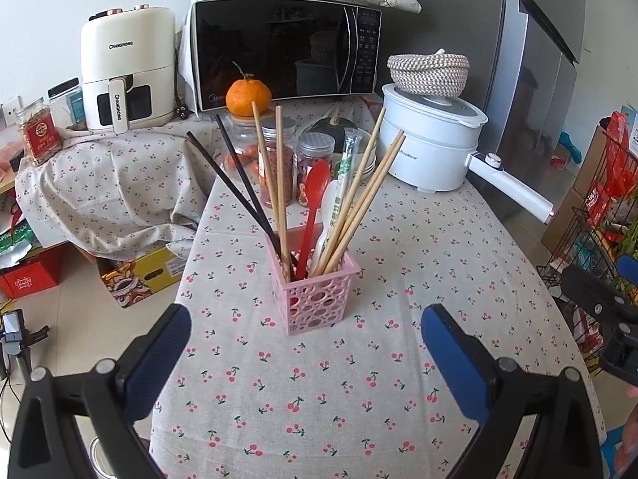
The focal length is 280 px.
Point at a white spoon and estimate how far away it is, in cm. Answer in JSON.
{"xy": [330, 194], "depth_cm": 28.0}
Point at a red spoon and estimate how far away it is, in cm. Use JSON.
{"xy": [320, 174], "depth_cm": 29.0}
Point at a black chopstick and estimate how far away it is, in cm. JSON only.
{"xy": [218, 168], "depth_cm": 24.0}
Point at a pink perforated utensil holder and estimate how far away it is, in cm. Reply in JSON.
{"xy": [315, 302], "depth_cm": 27.2}
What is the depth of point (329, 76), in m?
0.593
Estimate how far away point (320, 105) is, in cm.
68.0
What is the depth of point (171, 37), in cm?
46.3
